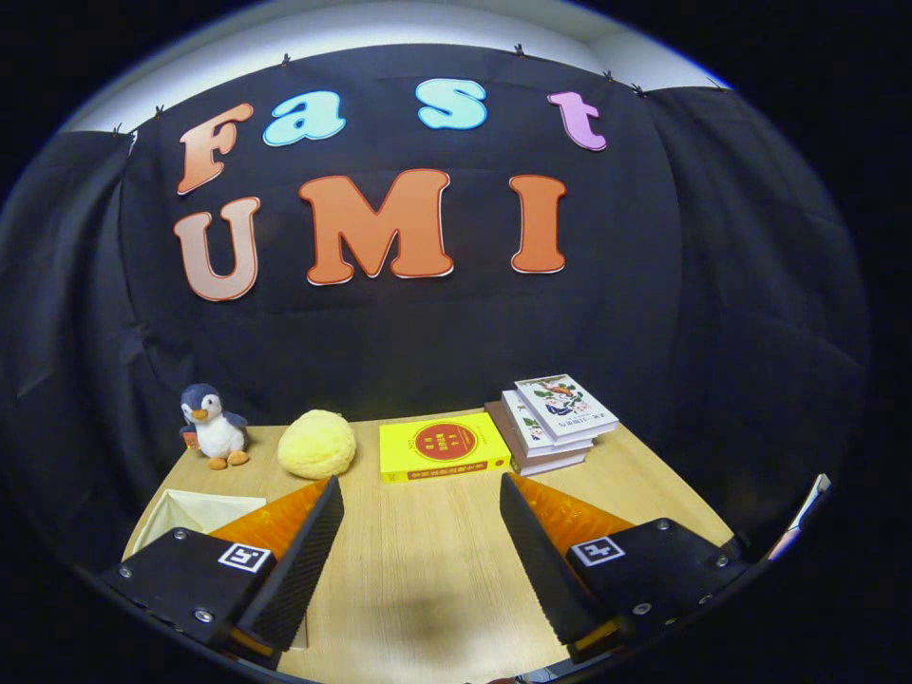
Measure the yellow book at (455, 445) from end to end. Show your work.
True span ≈ 24.5 cm
Edge pixels: (380, 455), (503, 439)
Span in the image = √((503 - 380)² + (455 - 439)²) = 124 px
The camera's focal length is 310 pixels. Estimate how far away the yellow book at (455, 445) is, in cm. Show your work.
Distance = focal length × true span / span in the image = 310 × 24.5 / 124 = 61.2 cm
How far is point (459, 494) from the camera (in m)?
0.499
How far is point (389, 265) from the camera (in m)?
0.700
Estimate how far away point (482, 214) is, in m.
0.649
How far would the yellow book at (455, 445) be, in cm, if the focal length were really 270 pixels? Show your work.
Distance = focal length × true span / span in the image = 270 × 24.5 / 124 = 53.3 cm
